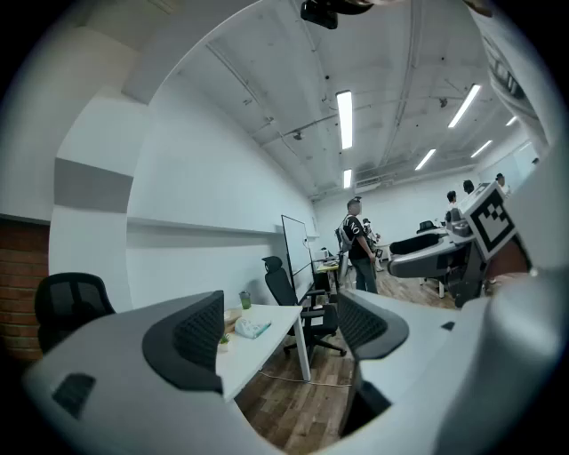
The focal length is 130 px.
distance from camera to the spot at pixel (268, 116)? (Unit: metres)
It's about 1.562 m away.
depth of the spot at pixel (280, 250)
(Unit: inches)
Roughly 90.0 in.
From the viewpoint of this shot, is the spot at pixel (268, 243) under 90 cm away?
No.
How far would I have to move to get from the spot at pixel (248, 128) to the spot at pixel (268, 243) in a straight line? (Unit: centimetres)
approx 177.6 cm
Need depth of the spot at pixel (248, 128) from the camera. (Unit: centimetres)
About 172.2 cm from the camera.
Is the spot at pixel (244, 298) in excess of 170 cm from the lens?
No.
